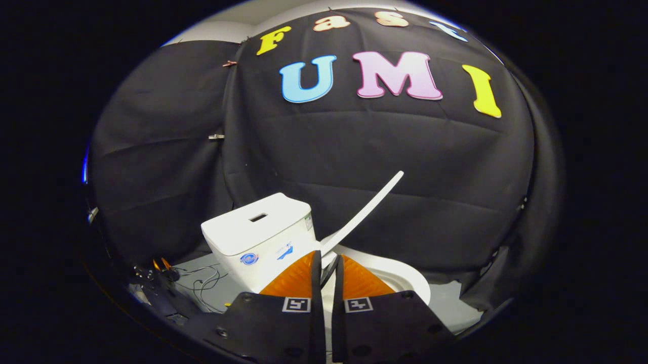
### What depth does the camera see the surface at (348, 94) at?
0.632 meters

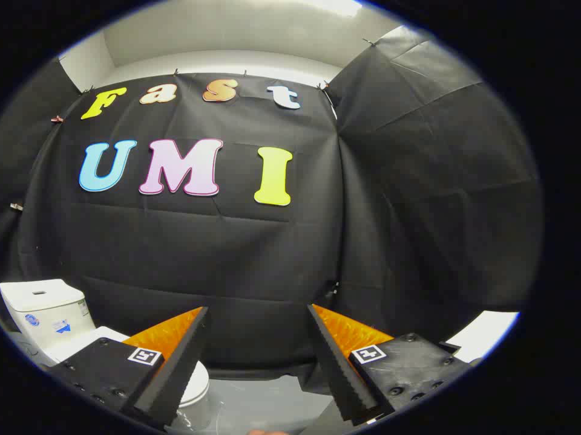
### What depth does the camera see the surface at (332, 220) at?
0.932 meters

